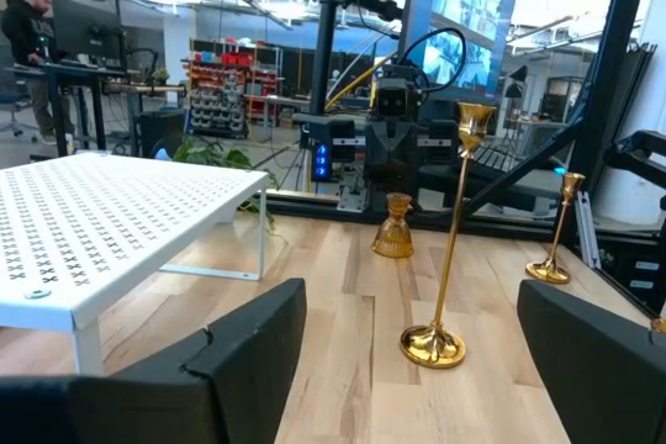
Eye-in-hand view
In order to align with the tall holder at (433, 347), should the arm translate left or right? right
Given the wrist camera frame, should the end effector be moved up or down to point directly at the tall holder at (433, 347)? down
tcp to the tall holder at (433, 347) along the approach axis, how far
Report lengths in meters. Digits only. 0.251
